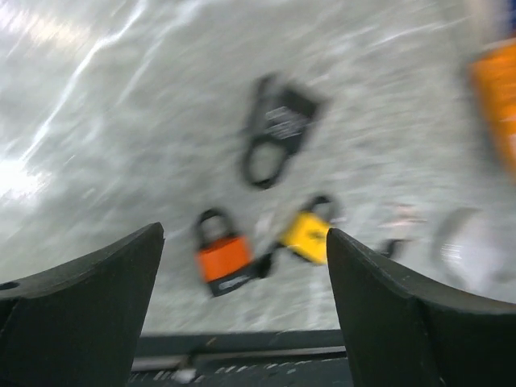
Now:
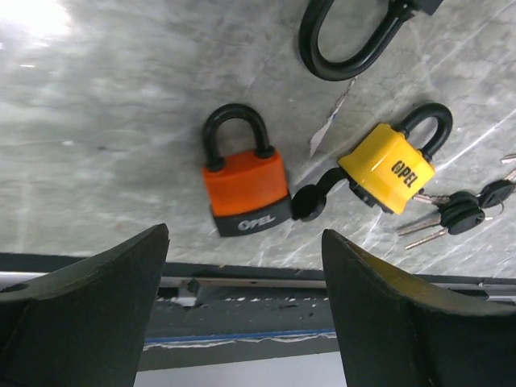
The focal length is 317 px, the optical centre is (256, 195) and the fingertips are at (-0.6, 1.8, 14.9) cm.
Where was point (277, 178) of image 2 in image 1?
[242, 250]
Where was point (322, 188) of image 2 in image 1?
[271, 253]
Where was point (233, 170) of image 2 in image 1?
[215, 248]
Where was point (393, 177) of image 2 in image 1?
[314, 241]
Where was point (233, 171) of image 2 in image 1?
[215, 248]
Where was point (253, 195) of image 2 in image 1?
[229, 262]
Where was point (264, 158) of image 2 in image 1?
[233, 238]
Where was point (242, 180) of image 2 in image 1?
[221, 252]
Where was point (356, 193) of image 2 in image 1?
[293, 254]
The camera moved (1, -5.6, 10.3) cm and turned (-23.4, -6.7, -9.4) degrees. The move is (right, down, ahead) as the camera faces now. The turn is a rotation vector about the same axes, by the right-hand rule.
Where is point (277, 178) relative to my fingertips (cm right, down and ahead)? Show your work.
In image 1: (242, 250)
Lens distortion: small
Without the rotation = (242, 250) rotated by (23.4, 6.7, 9.4) degrees = (281, 119)
Disparity in y = 119 - 178 = -59 px
Pixels from centre = 119 - 195 = -76 px
Depth = (focal length × move down - pixels from centre × move ahead) / disparity = (317 × (-5.6) - (-76) × 10.3) / (-59) = (-1775.2 - (-782.8)) / (-59) = -992.4 / (-59) = 16.8 cm
Right of the camera = (x - centre x) × depth / focal length = (277 - 256) × 16.8 / 317 = 1.1 cm
Down from the camera = (y - centre y) × depth / focal length = (178 - 195) × 16.8 / 317 = -0.9 cm
From the fingertips = (right, down, depth) - fingertips = (1.1, -0.9, 16.8) - (-0.6, 1.8, 14.9) = (1.7, -2.7, 1.9) cm
Would the fingertips close on that exact spot? no
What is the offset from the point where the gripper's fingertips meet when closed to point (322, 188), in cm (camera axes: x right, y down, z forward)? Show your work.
In image 1: (271, 253)
Lens distortion: small
Without the rotation = (271, 253) rotated by (23.4, 6.7, 9.4) degrees = (310, 127)
Disparity in y = 127 - 188 = -61 px
Pixels from centre = 127 - 195 = -68 px
Depth = (focal length × move down - pixels from centre × move ahead) / disparity = (317 × (-5.6) - (-68) × 10.3) / (-61) = (-1775.2 - (-700.4)) / (-61) = -1074.8 / (-61) = 17.6 cm
Right of the camera = (x - centre x) × depth / focal length = (322 - 256) × 17.6 / 317 = 3.7 cm
Down from the camera = (y - centre y) × depth / focal length = (188 - 195) × 17.6 / 317 = -0.4 cm
From the fingertips = (right, down, depth) - fingertips = (3.7, -0.4, 17.6) - (-0.6, 1.8, 14.9) = (4.3, -2.2, 2.7) cm
Would the fingertips close on that exact spot? no
